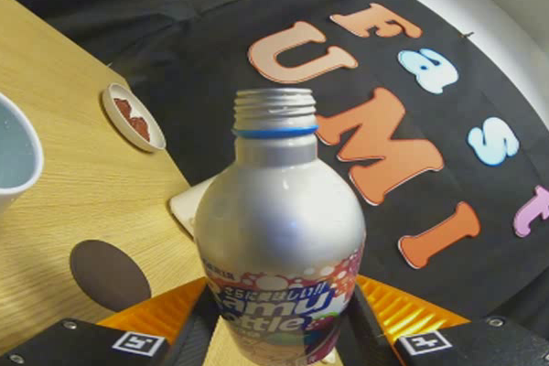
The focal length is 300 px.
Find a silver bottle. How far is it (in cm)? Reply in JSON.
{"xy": [277, 220], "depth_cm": 9.3}
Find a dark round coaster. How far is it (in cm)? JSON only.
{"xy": [106, 273], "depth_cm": 25.6}
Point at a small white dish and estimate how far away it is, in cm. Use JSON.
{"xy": [123, 123], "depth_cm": 51.5}
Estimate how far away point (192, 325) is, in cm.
9.8
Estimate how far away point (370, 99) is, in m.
0.858
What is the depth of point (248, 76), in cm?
89.1
